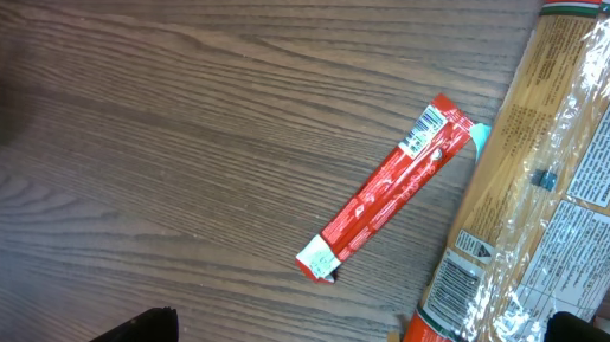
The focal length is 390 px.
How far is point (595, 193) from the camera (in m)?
0.17
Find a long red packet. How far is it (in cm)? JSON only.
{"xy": [438, 136], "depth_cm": 23.9}
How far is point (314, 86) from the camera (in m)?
0.27
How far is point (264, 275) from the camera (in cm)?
29.6
